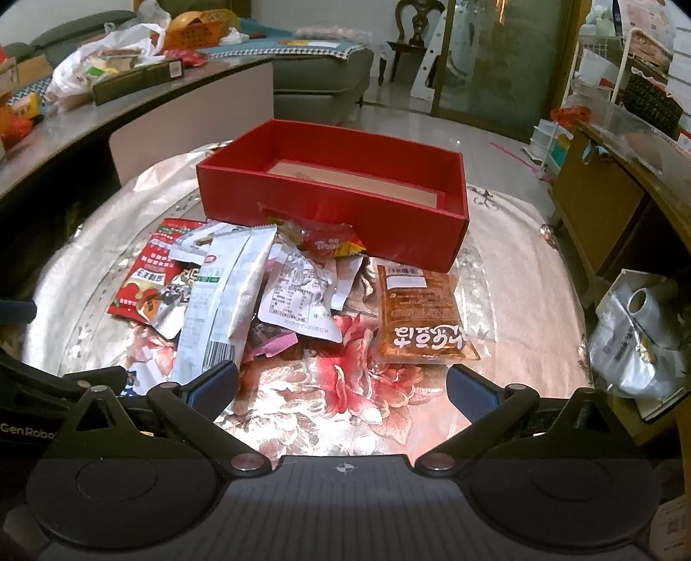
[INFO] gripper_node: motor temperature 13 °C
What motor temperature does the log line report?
The log line reports a motor temperature of 13 °C.
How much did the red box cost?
I can't tell the price of the red box from the photo.
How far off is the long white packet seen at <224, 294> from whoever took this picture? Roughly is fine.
216 mm.
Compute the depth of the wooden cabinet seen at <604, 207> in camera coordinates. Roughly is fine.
542 mm.
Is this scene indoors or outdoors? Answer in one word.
Indoors
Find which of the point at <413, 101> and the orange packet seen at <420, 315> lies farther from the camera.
The point at <413, 101>.
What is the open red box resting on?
A shiny floral tablecloth
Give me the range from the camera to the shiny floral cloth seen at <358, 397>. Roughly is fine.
227 mm.
